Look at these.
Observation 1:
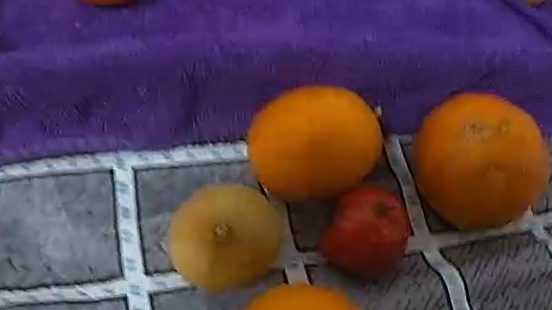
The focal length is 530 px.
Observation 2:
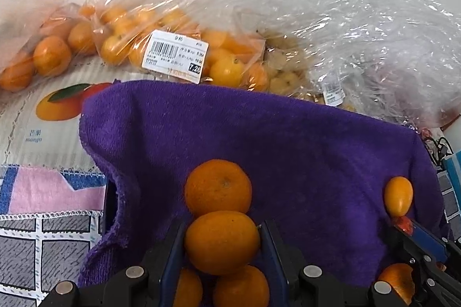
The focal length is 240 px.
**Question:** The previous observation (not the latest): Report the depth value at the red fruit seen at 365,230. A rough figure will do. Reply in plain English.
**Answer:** Seen from the camera, the red fruit seen at 365,230 lies at a depth of 134 mm.

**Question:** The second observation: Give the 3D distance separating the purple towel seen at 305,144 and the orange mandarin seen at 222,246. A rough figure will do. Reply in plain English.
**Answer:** The 3D distance between the purple towel seen at 305,144 and the orange mandarin seen at 222,246 comes to 136 mm.

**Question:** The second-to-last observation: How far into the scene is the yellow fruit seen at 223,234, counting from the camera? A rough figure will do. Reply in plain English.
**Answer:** From where the picture was taken, the yellow fruit seen at 223,234 is about 120 mm away.

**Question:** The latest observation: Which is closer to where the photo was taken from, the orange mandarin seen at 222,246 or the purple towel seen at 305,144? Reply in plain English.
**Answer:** In the comparison between the orange mandarin seen at 222,246 and the purple towel seen at 305,144, the closer to the camera is the orange mandarin.

